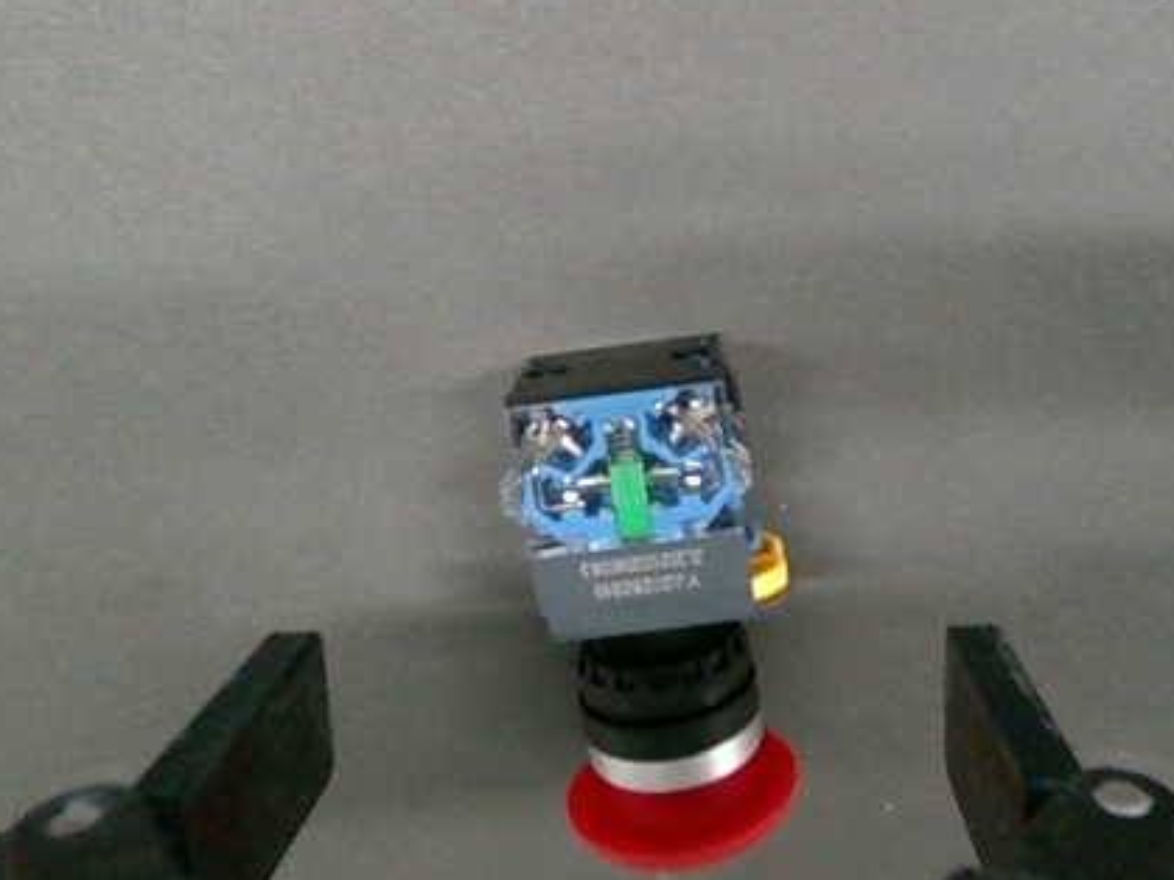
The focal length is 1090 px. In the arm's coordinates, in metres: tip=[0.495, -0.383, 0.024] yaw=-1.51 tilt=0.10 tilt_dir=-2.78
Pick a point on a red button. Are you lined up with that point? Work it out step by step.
Red button: pixel (643, 589)
Spot straight below the gripper: (641, 686)
Offset right in the image ≈ 0.001 m
Offset up in the image ≈ 0.016 m
Image right, in the arm's axes = (cos(yaw), sin(yaw)) = (cos(-1.51), sin(-1.51)) = (0.061, -0.998)
Image up, in the arm's axes = (-sin(yaw), cos(yaw)) = (0.998, 0.061)
Move = offset right × image right + offset up × image up = 0.001 × (0.061, -0.998) + 0.016 × (0.998, 0.061) = (0.016, 0.000) m
New position = tip + move = (0.495, -0.383) + (0.016, 0.000) = (0.511, -0.383) m
Distance to move = √(0.016² + 0.000²) = 0.016 m
Lined up (within 0.02 m)? 0.016 < 0.02, so yes
